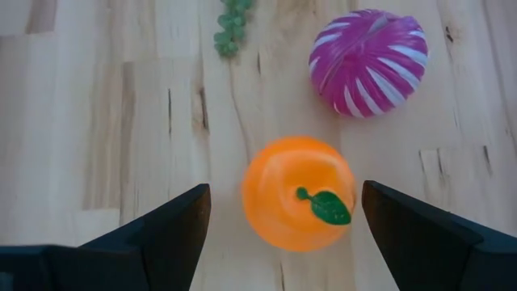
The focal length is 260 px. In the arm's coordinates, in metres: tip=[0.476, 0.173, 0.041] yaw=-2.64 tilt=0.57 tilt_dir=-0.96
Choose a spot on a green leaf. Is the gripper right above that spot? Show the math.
Green leaf: at (299, 192)
Spot straight below the gripper: (285, 194)
Error right in the picture ≈ 0.006 m
Error up in the picture ≈ 0.000 m
Picture right, in the arm's axes = (cos(yaw), sin(yaw)) = (cos(-2.64), sin(-2.64)) = (-0.877, -0.481)
Picture up, in the arm's axes = (-sin(yaw), cos(yaw)) = (0.481, -0.877)
Move = error right × picture right + error up × picture up = 0.006 × (-0.877, -0.481) + 0.000 × (0.481, -0.877) = (-0.005, -0.003) m
Target = tip + move = (0.476, 0.173) + (-0.005, -0.003) = (0.471, 0.170) m
Distance to move = √((-0.005)² + (-0.003)²) = 0.006 m
Lined up (within 0.02 m)? 0.006 < 0.02, so yes
